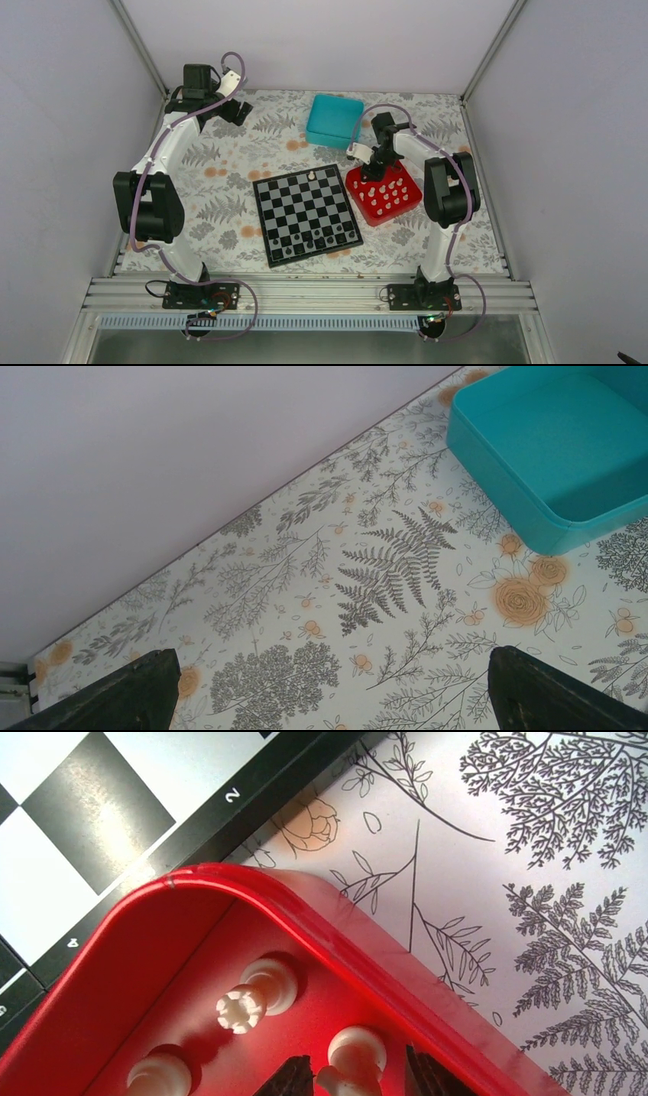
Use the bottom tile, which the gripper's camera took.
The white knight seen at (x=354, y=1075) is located 4 mm from the end effector's fingertips.
